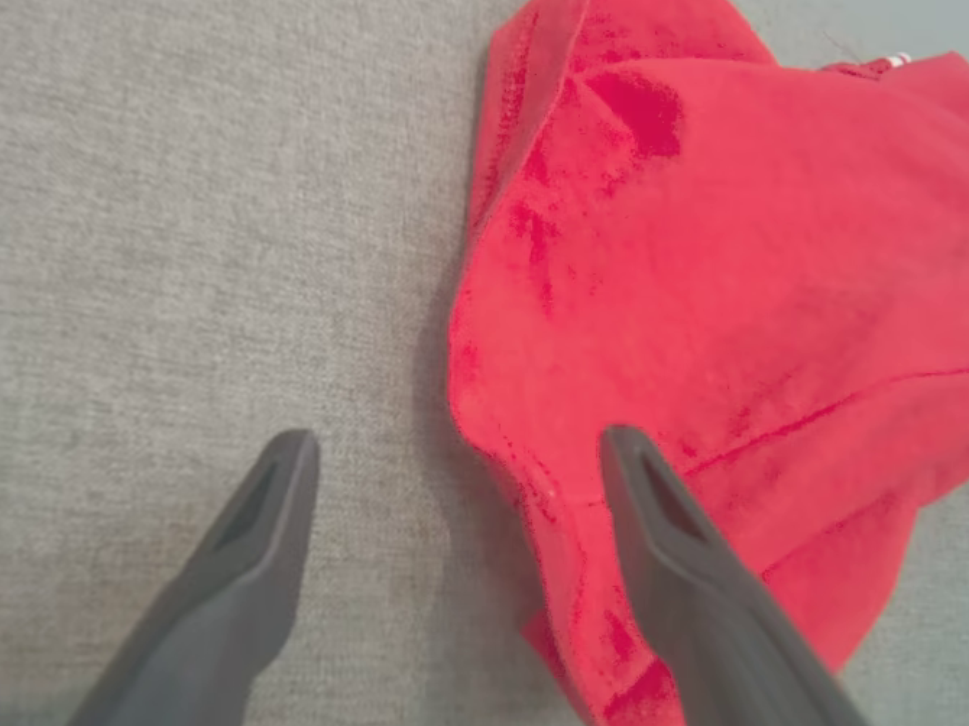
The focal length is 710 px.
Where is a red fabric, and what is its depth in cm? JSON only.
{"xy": [803, 274], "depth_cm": 18.1}
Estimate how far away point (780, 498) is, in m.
0.147
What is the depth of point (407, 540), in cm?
13.1
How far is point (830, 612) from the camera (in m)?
0.151
